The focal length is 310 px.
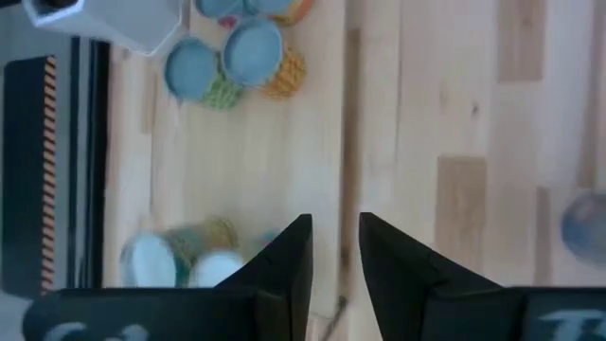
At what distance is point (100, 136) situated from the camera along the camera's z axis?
487mm

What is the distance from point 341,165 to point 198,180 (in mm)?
179

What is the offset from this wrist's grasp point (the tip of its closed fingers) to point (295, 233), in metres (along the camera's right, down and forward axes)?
(-0.013, -0.002, -0.022)

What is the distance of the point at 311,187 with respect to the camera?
1.067ft

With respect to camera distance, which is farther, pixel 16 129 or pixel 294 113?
pixel 16 129

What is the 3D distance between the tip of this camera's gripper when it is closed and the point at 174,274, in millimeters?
211

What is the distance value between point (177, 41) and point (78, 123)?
0.732ft

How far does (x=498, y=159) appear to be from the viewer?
30.5 cm

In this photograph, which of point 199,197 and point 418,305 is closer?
point 418,305

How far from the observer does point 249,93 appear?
0.353m

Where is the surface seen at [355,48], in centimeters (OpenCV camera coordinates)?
(5.8, -14.5, 35.5)

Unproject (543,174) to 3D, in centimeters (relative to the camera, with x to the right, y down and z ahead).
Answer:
(22.9, 0.1, 29.2)

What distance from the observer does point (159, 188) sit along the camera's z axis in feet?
1.489

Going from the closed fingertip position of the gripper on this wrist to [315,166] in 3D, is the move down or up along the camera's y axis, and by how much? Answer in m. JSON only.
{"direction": "up", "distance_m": 0.027}

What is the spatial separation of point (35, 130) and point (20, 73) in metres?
0.113

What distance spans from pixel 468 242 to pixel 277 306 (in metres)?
0.321

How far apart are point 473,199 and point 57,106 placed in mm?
637

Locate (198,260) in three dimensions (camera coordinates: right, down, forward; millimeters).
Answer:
(-102, 82, 289)

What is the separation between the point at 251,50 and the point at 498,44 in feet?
0.811

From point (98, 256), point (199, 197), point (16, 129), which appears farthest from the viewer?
point (16, 129)

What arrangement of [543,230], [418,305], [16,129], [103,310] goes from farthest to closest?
[16,129], [543,230], [418,305], [103,310]

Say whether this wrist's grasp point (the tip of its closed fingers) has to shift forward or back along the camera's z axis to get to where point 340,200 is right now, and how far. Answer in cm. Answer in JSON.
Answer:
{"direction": "forward", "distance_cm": 20.9}

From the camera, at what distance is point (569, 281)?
0.285m

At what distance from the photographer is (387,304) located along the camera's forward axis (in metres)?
0.079

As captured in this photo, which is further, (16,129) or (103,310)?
(16,129)

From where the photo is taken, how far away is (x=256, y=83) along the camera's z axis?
0.964ft

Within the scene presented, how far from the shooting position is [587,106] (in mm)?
281
